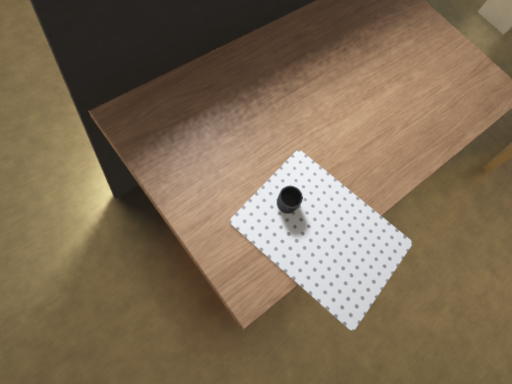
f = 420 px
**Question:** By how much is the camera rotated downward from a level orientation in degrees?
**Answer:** Approx. 66°

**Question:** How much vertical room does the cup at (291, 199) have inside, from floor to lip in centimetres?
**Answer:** Approx. 3.9 cm

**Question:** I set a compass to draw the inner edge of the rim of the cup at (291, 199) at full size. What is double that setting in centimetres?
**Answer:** Approx. 4.5 cm

